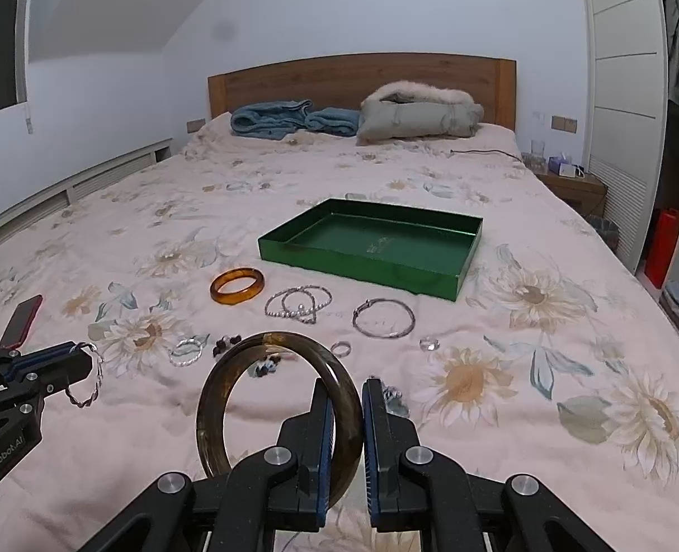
[request] Give me the range from the camera to the spot at [287, 459]. [m]
[reply] Approx. 0.070 m.
[request] Give me the range from the camera to the spot at [131, 169]. [m]
[reply] Approx. 1.942 m.
[request] Give me the range from the camera to the spot at [218, 411]. [m]
[reply] Approx. 0.127 m.
[request] Give me the range from the camera to the spot at [346, 230]. [m]
[reply] Approx. 0.603 m.
